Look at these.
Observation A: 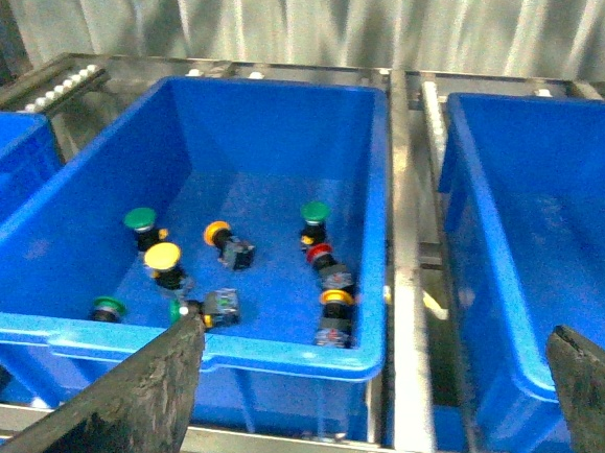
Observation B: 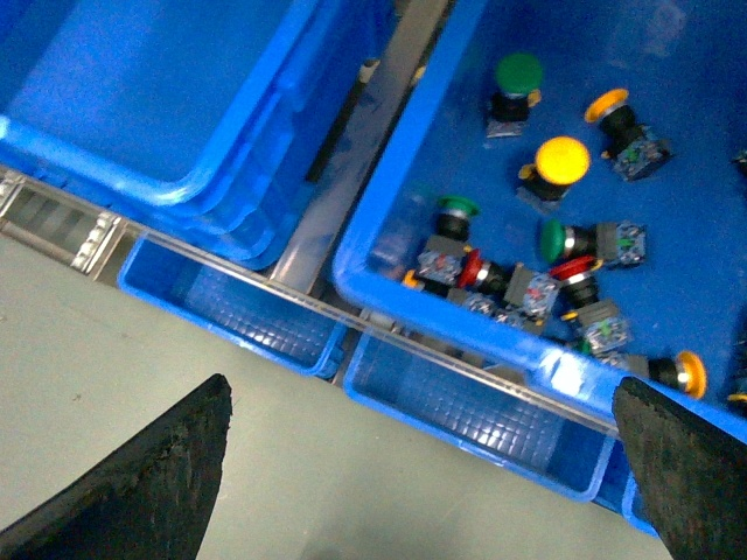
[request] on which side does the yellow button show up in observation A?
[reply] Left.
